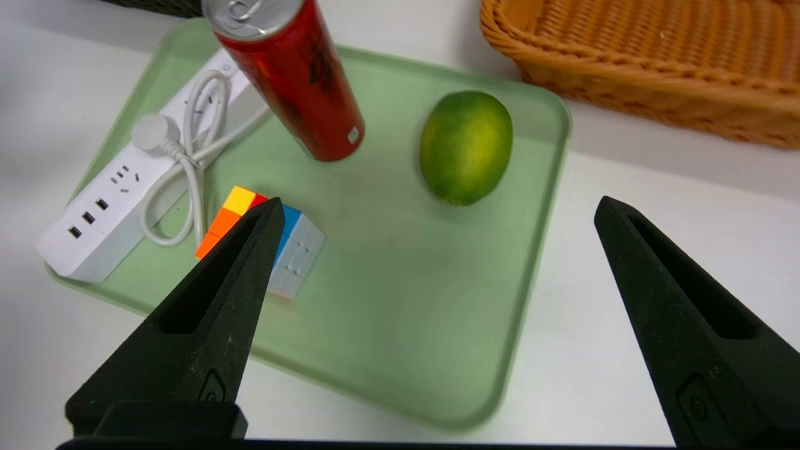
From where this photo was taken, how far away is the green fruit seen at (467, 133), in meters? The depth is 0.265 meters.
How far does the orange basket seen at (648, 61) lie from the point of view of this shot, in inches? 9.3 inches, roughly.
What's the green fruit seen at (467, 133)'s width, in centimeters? Roughly 6.1 centimeters.
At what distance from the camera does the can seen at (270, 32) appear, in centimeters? About 20.1 centimeters from the camera.
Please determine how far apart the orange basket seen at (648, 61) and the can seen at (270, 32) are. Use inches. They're about 8.4 inches apart.
